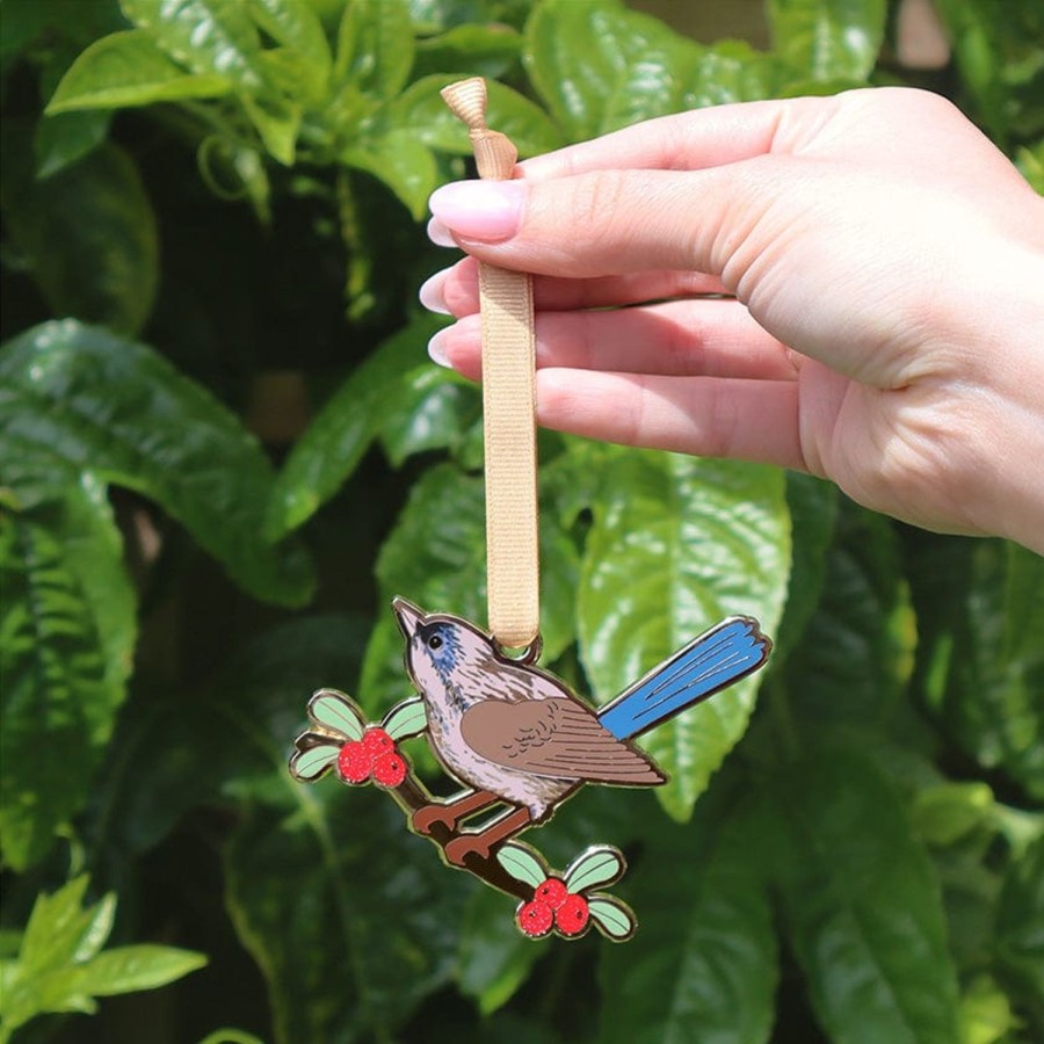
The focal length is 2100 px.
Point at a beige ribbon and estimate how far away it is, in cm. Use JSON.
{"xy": [507, 407], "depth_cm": 39.4}
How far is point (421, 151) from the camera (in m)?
0.482
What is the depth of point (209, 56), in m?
0.481
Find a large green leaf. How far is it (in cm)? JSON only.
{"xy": [679, 589], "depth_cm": 45.9}
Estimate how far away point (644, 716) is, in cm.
38.2
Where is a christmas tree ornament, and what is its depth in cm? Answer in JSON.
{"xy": [505, 676], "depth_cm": 38.5}
